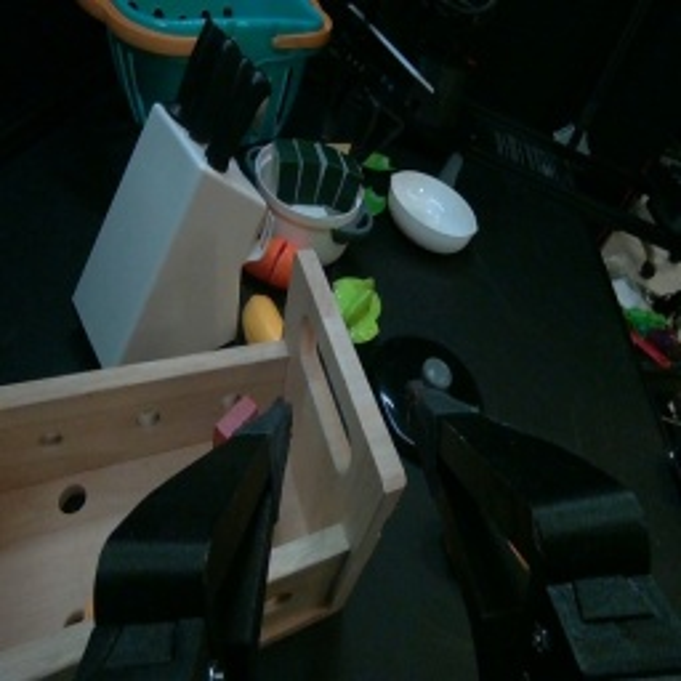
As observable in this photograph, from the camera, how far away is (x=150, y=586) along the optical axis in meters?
0.065

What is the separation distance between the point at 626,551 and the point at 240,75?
28.0cm

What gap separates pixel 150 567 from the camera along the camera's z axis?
6.5 centimetres

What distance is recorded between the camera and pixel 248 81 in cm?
27.0

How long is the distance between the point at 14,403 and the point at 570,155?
3.142 feet

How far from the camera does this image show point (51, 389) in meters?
0.245

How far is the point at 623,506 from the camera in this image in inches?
2.57

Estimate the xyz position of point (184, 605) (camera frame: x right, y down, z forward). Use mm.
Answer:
(-24, 31, 65)

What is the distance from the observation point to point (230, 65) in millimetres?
269

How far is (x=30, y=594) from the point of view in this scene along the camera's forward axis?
25.4cm

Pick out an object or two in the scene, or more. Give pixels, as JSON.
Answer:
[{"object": "wooden box", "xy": [187, 426]}]

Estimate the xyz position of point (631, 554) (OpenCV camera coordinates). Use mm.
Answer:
(45, 25, 65)

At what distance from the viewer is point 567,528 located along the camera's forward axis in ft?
0.212
